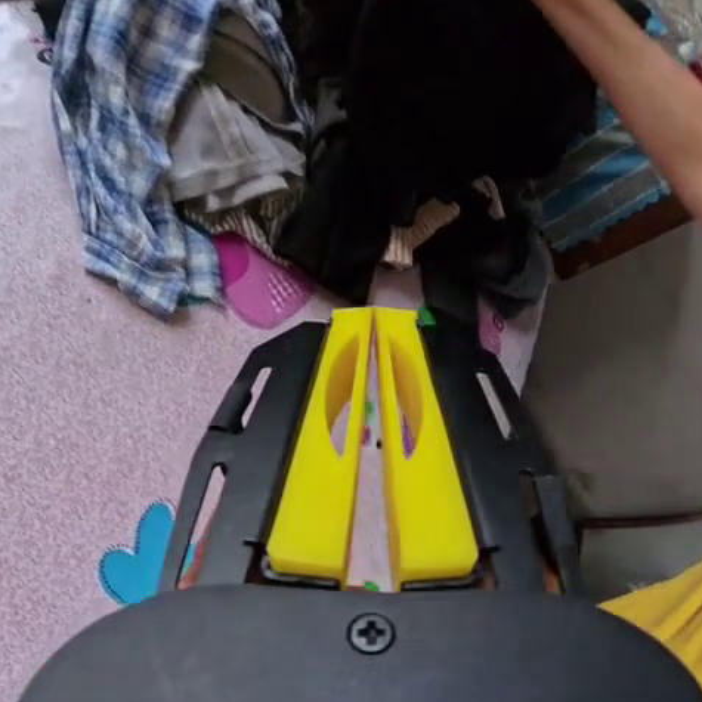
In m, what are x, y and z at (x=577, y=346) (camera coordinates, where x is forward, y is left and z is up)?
(2.015, -1.202, 0.011)

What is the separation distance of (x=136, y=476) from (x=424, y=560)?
1.098ft

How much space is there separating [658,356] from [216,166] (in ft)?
7.04

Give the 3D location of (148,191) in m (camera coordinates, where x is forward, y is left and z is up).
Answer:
(0.362, 0.201, 0.154)

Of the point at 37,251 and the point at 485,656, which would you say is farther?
the point at 37,251

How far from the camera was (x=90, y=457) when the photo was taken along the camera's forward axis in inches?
11.98

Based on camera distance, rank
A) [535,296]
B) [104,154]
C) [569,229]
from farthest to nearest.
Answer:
[569,229] > [535,296] > [104,154]

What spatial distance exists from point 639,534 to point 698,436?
85.7 cm

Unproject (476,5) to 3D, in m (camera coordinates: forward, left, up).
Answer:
(0.378, -0.152, 0.415)

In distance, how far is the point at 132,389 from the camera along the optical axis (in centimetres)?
34.5

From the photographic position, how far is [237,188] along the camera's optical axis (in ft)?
1.42

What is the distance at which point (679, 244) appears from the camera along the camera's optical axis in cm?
142.2

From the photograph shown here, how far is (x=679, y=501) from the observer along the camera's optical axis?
6.391ft

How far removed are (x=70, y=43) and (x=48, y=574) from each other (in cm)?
51.3

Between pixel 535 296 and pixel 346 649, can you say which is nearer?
pixel 346 649

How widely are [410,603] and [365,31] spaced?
1.770ft

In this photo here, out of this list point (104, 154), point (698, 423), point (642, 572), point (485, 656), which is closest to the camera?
point (485, 656)

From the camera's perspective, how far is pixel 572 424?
2249mm

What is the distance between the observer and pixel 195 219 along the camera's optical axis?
0.43 meters

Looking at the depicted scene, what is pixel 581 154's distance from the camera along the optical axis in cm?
97.7

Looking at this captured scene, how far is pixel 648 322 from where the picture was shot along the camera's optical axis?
1697mm

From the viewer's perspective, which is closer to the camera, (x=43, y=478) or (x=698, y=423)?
(x=43, y=478)

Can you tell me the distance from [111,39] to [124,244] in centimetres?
22.4
